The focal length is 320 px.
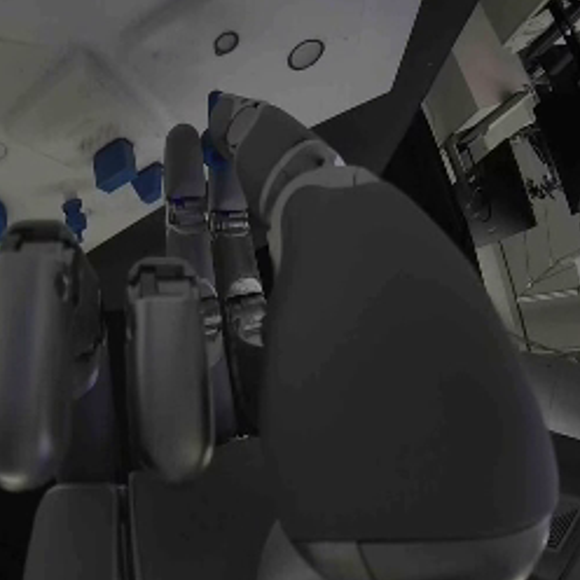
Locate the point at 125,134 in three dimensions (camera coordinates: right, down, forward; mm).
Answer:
(-92, -67, 151)

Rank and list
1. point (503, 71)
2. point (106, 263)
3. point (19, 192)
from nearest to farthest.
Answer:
point (19, 192), point (106, 263), point (503, 71)

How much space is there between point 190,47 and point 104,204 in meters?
0.136

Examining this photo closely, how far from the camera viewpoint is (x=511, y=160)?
1.200m

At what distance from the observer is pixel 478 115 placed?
1173 mm

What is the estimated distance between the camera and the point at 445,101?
1.233 metres

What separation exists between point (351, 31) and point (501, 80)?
152.8 centimetres

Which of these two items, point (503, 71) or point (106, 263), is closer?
point (106, 263)

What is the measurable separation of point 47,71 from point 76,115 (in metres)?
0.029

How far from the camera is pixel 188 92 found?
147 millimetres

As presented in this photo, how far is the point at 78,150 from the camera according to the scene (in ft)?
0.464

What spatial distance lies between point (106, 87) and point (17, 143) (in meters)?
0.054

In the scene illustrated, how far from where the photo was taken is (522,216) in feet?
4.048

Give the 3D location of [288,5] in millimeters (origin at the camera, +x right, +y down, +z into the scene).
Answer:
(0, -103, 119)

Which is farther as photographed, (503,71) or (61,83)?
(503,71)

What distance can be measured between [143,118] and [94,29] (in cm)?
5.8

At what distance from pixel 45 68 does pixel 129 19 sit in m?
0.039

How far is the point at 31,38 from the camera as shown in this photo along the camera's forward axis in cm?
7.6

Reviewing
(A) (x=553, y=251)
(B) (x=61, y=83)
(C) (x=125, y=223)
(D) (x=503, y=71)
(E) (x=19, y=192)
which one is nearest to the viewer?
(B) (x=61, y=83)

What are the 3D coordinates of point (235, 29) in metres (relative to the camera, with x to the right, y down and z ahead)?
(-0.025, -0.094, 0.121)

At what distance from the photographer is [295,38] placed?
0.143 m

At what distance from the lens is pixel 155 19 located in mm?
100

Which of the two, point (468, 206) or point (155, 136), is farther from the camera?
point (468, 206)
